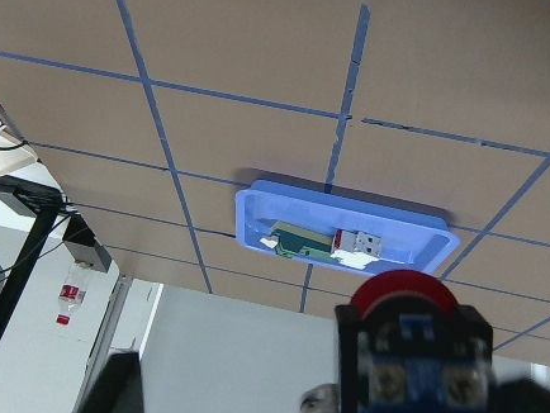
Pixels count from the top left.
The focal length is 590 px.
**Question:** Need to align with the button near (412,352): what's my horizontal and vertical correction? I need it in mm.
**Answer:** Right: 24 mm and up: 7 mm

**Question:** How far does the button near (412,352) lie from the point of view of this shot? I need it in mm.
**Answer:** Approximately 151 mm

